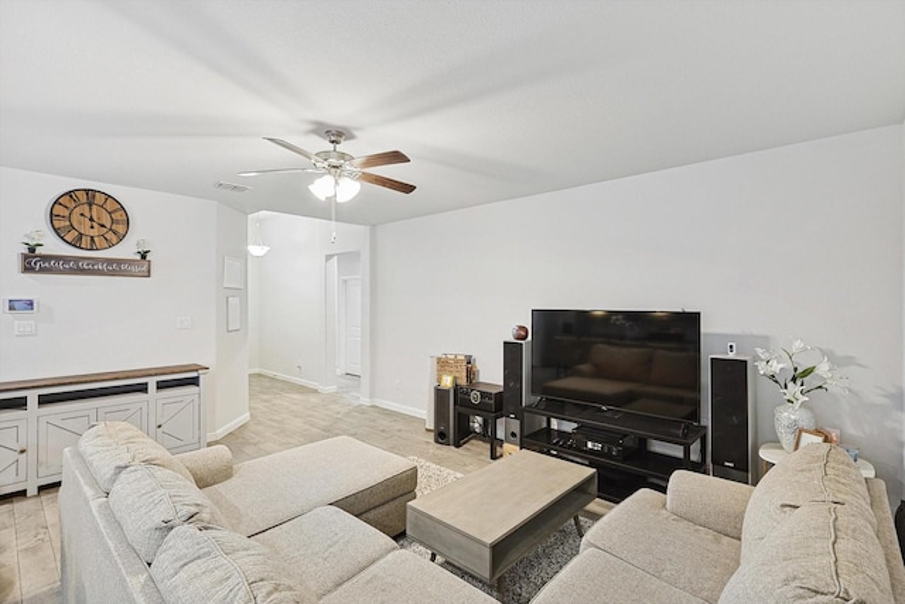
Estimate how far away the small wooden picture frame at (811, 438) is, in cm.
259.8
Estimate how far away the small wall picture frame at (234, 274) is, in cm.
489.1
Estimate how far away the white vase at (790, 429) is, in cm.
270.7
